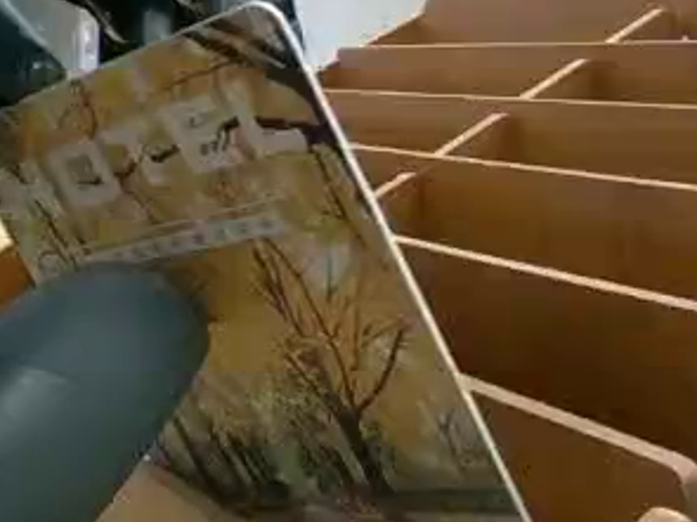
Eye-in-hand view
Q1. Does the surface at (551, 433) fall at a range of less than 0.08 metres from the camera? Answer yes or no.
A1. No.

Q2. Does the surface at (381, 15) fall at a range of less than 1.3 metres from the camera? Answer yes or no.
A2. Yes.

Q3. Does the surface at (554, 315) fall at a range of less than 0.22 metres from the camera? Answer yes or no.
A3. Yes.

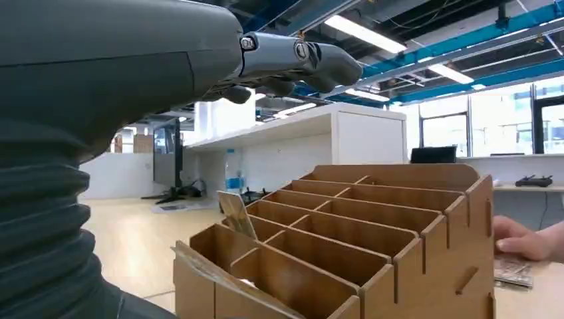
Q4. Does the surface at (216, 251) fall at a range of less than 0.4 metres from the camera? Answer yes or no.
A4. Yes.

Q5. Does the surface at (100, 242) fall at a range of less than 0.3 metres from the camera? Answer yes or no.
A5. No.

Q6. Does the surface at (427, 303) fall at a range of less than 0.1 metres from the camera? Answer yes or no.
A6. No.

